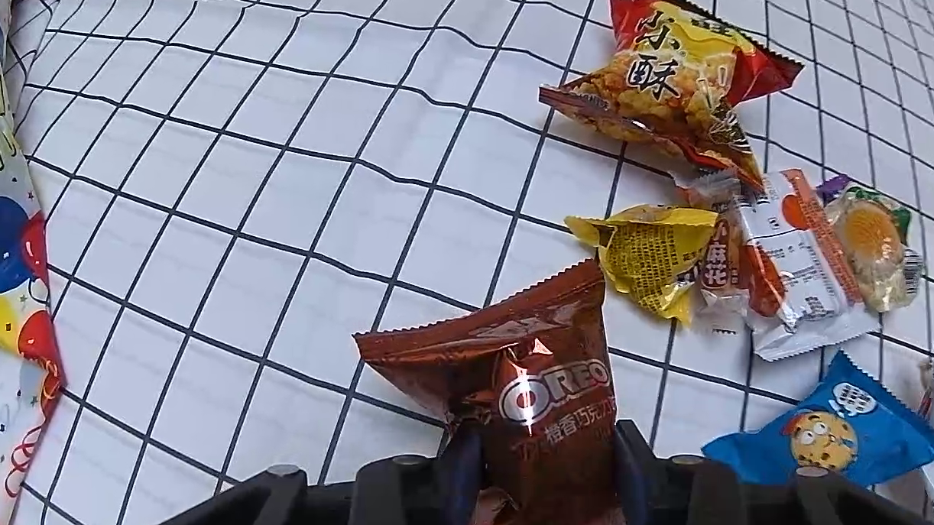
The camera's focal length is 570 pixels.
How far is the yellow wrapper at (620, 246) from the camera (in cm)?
23.6
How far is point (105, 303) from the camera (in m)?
0.195
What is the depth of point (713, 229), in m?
0.213
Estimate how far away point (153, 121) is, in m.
0.231
